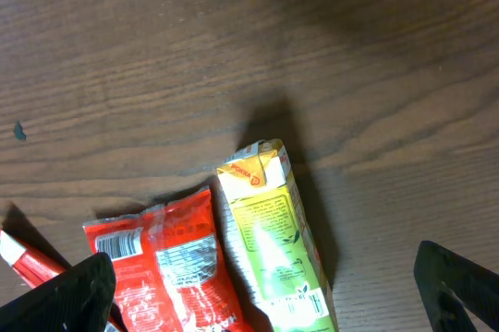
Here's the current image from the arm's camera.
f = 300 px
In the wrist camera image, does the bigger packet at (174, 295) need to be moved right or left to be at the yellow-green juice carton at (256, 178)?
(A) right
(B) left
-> (A)
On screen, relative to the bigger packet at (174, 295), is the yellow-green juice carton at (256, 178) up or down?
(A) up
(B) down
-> (A)
